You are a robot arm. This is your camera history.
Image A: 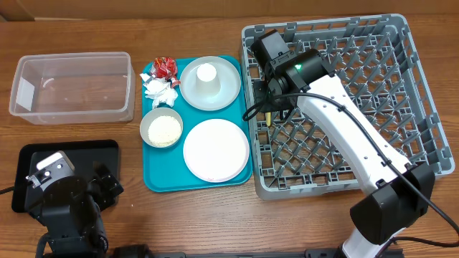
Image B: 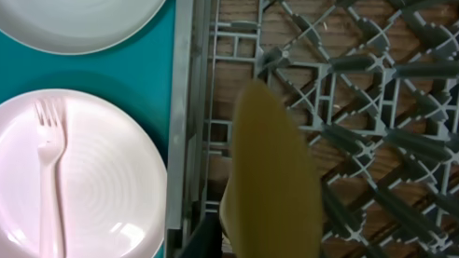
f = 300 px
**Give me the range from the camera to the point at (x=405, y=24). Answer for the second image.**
Roughly 9.8 inches.

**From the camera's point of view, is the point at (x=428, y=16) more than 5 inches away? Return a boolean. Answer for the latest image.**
True

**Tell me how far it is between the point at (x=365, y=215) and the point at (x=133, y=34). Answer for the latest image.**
Roughly 10.1 inches.

